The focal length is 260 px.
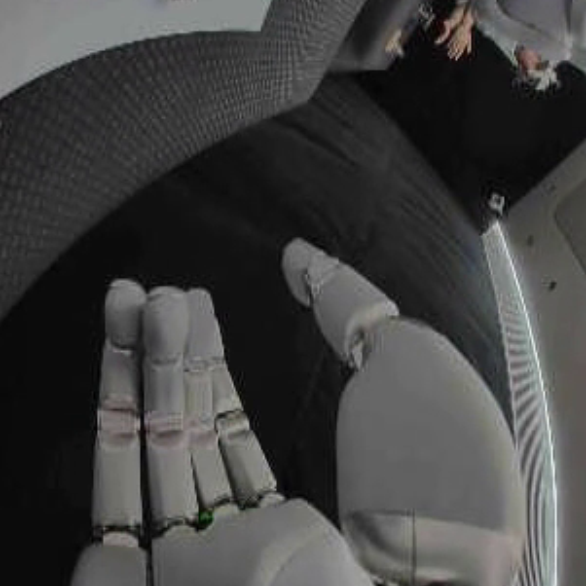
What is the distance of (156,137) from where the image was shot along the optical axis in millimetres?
244

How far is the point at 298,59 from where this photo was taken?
434 millimetres

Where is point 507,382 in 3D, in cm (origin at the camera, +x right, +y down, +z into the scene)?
(154.5, 44.1, 146.3)

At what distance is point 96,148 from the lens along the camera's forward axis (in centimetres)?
17.5

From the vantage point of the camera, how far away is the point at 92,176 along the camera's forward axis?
18.6cm

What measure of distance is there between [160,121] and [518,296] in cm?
244.1

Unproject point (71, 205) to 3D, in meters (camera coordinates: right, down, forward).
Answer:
(-0.189, -0.070, 0.176)

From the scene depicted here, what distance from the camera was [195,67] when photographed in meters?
0.23

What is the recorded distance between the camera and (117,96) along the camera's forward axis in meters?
0.17

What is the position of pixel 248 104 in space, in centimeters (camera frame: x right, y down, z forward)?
(-6.9, -24.9, 39.1)

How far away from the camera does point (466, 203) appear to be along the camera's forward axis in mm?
2337

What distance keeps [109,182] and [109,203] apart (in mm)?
23

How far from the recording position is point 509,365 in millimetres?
1510

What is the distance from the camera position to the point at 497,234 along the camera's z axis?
2.16m
